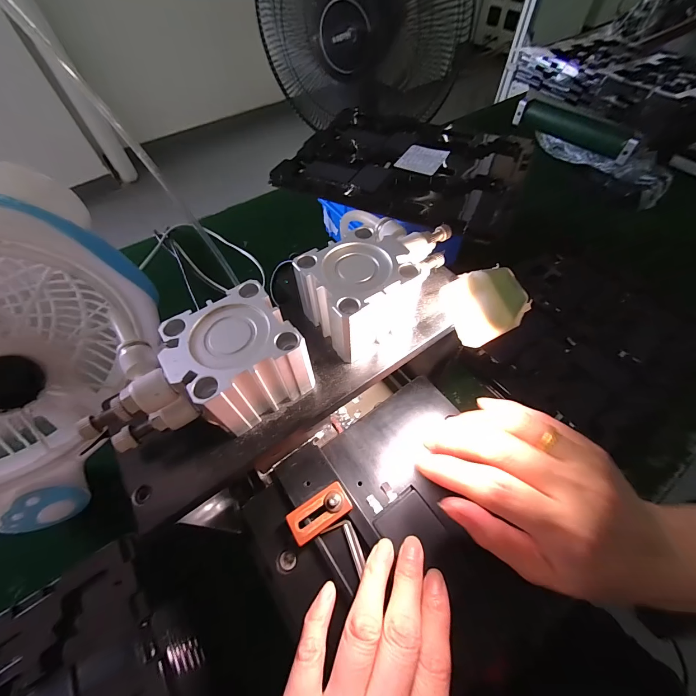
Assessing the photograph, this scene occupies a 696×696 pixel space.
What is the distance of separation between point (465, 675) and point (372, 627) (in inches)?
8.49

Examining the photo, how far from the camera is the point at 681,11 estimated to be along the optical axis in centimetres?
121.5

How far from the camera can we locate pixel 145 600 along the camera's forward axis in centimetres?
22.7

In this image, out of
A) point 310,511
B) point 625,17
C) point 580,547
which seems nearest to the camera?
point 580,547

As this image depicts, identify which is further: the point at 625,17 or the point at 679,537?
the point at 625,17

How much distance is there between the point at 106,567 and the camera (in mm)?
235

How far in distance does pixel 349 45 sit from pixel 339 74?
5.4 centimetres

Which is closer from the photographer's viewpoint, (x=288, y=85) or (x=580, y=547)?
(x=580, y=547)

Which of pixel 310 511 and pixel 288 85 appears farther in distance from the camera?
pixel 288 85

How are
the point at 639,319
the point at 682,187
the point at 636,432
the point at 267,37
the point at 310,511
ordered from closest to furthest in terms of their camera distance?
the point at 310,511, the point at 636,432, the point at 639,319, the point at 682,187, the point at 267,37

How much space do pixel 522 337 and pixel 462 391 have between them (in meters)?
0.108

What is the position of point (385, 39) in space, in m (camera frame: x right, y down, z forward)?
(0.081, -0.664, 0.678)

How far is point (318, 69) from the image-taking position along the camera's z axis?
704mm

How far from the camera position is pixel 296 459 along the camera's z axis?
22.5 cm

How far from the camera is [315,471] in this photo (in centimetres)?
22.2

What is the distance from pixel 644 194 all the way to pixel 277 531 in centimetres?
80.6

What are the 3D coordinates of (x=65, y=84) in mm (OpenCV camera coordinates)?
(-1534, -1431, 1711)

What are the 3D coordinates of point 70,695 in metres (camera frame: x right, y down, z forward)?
(-0.179, 0.224, 0.203)

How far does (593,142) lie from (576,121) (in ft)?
0.158

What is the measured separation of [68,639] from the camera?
223 millimetres

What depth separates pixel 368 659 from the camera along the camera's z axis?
144 millimetres

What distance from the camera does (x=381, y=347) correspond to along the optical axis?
0.166 metres

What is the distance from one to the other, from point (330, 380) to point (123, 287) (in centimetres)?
23.6
